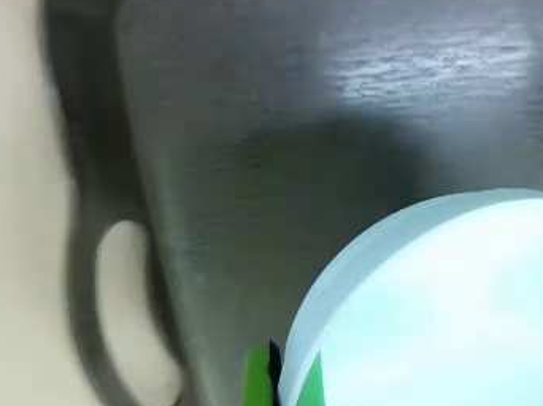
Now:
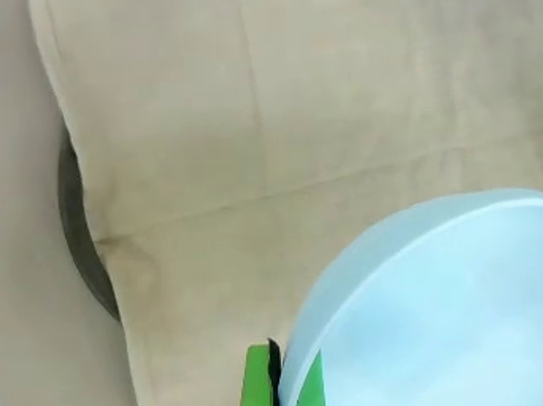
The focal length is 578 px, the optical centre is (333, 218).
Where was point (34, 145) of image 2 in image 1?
[28, 203]
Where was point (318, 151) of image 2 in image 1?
hidden
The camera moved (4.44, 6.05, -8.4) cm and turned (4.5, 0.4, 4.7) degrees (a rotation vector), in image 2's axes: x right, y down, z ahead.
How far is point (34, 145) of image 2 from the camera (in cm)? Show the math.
Match in image 1: (28, 203)
Lens distortion: too large to triangulate
Depth by eye ≈ 28.9 cm
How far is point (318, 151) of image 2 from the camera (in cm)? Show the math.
Match in image 1: hidden, so can't triangulate
Depth by eye ≈ 31.3 cm
